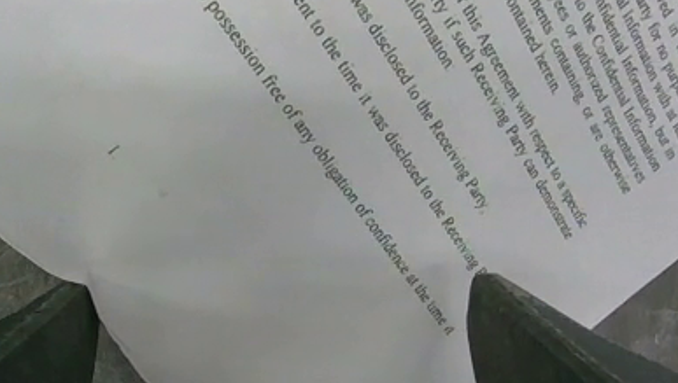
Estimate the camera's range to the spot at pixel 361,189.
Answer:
15.6 centimetres.
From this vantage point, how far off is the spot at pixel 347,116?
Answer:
It's roughly 15.0 centimetres from the lens.
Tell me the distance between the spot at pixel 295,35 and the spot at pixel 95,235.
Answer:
It comes to 5.4 centimetres.
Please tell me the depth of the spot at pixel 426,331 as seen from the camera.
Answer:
The depth is 17.3 centimetres.
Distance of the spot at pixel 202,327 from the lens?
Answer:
Depth: 15.6 centimetres.
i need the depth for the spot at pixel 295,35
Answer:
Depth: 14.1 centimetres.
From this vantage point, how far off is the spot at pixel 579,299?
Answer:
I'd say 18.7 centimetres.
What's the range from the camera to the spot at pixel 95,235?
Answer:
About 14.2 centimetres from the camera.
